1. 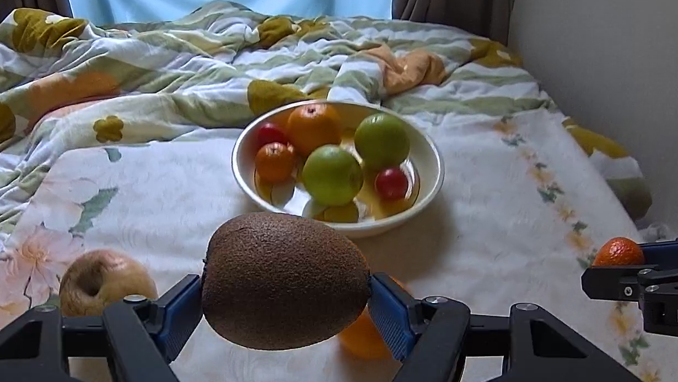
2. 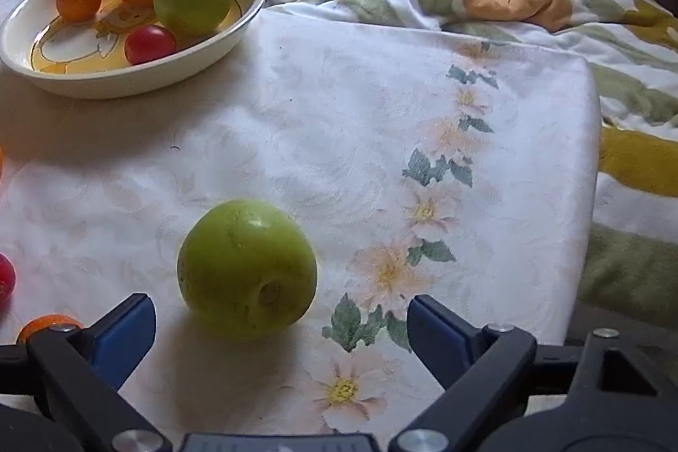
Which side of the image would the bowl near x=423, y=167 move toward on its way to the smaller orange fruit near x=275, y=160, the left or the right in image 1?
left

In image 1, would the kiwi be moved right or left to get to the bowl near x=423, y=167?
right

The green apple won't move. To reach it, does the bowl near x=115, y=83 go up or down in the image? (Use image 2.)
down

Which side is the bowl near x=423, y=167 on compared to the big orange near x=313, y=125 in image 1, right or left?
right

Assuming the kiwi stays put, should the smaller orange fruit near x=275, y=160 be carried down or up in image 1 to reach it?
down

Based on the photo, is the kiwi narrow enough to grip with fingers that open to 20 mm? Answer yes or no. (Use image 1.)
No.

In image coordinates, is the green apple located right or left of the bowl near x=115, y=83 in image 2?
right

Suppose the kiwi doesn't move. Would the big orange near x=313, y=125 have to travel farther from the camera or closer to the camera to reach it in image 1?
closer

